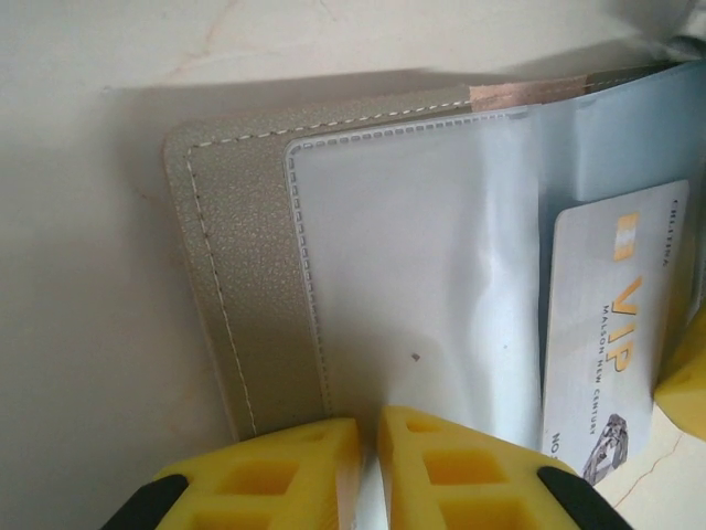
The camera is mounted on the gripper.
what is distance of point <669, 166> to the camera 11.3 cm
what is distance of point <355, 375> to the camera 8.4 cm
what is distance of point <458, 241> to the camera 8.7 cm
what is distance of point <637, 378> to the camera 12.2 cm
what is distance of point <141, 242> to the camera 6.7 cm
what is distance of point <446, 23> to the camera 8.5 cm
